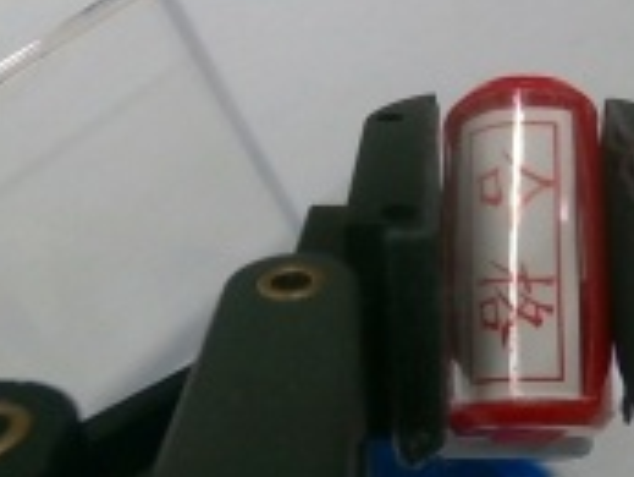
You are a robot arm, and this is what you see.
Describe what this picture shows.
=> A dark gripper is positioned around a small red cylinder with a white label bearing red Chinese characters, with a clear plastic item and a bit of something blue nearby on a pale surface.
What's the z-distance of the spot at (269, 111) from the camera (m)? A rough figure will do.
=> I'd say 0.26 meters.
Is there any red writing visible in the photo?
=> Yes, there is.
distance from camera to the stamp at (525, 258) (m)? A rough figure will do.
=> The stamp at (525, 258) sits about 0.10 meters away.
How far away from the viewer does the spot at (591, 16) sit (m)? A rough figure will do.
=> It's 0.27 meters away.
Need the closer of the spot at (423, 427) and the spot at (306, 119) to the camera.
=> Pretty sure it's the spot at (423, 427).
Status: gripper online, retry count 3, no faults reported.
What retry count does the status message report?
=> The retry count is 3.
